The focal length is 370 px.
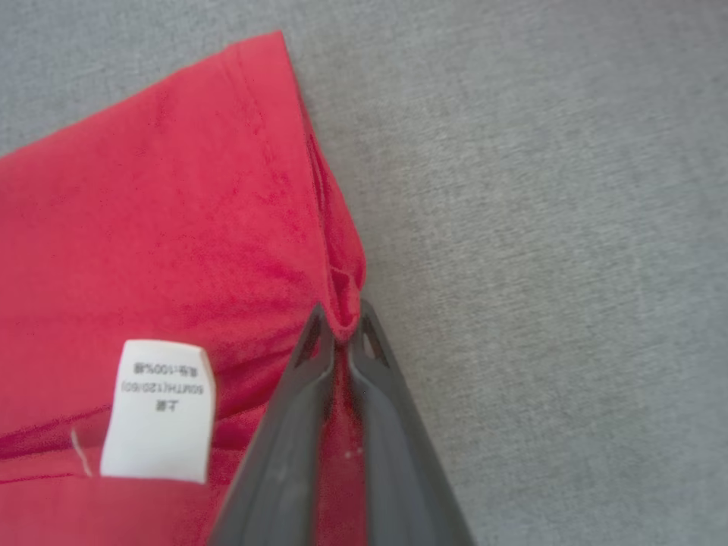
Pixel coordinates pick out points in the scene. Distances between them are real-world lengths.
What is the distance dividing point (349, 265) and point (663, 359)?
93mm

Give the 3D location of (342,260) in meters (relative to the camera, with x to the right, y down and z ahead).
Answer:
(-0.007, -0.004, 0.109)

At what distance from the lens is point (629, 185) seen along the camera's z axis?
0.111 meters

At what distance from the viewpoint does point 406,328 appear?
0.350ft

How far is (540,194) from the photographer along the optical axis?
0.366 ft

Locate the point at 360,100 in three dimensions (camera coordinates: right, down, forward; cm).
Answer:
(-0.1, -5.3, 11.9)

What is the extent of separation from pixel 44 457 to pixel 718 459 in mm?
201

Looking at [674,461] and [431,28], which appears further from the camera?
[431,28]

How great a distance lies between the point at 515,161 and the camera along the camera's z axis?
4.48 inches

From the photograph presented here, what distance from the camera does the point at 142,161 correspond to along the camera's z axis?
0.119 m

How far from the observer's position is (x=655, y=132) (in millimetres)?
114

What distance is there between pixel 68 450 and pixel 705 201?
0.205 meters

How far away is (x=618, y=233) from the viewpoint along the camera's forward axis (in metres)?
0.109

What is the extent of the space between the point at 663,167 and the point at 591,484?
0.309 feet

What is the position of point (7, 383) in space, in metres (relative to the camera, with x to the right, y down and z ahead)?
(-0.114, 0.035, 0.110)

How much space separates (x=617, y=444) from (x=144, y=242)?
0.153m

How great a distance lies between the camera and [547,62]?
0.120m

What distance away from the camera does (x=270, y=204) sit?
11.4 centimetres

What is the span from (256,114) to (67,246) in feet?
0.243
